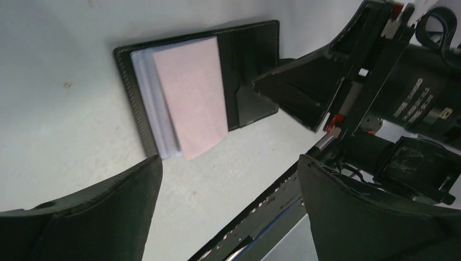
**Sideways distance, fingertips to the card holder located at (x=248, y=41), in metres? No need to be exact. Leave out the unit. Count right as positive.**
0.02

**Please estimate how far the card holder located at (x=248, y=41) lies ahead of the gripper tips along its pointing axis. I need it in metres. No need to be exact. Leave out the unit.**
0.13

